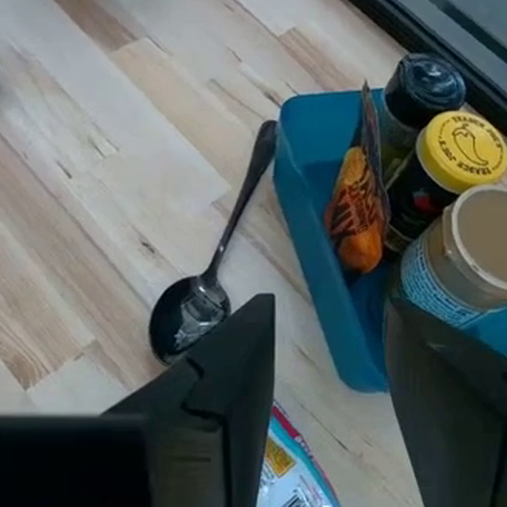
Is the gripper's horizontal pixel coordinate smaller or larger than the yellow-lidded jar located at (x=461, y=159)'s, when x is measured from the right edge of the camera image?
larger
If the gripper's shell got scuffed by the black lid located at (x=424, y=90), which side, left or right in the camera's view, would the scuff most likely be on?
right
